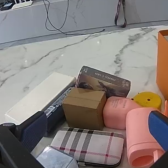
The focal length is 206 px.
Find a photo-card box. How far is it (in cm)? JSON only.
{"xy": [103, 81], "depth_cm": 33.1}
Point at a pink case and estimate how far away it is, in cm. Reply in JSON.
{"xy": [117, 112], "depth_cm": 30.5}
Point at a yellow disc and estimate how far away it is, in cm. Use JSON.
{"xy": [146, 100], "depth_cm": 34.7}
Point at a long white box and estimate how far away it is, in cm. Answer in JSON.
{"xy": [41, 95], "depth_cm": 37.7}
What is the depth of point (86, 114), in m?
0.30
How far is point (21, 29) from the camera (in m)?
1.80
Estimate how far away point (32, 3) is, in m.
1.77
